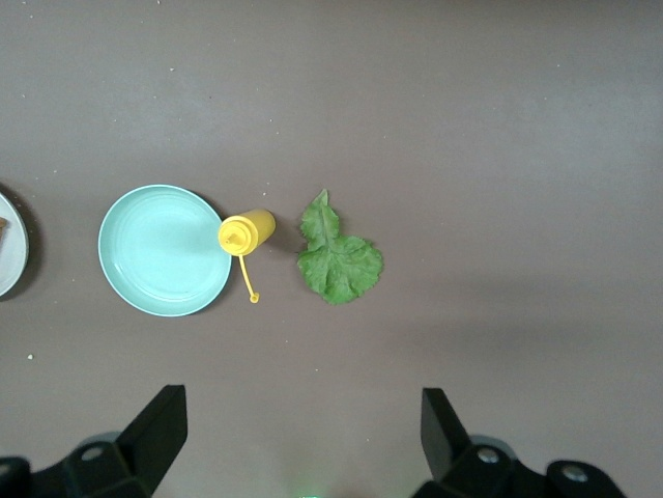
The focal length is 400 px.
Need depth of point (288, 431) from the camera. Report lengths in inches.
26.4 in
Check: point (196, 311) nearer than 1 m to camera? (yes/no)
yes
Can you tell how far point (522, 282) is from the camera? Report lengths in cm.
61.5 cm
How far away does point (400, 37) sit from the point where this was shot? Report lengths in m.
0.553 m
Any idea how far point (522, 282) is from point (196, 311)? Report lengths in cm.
51.0 cm
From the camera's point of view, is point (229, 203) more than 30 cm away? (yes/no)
yes
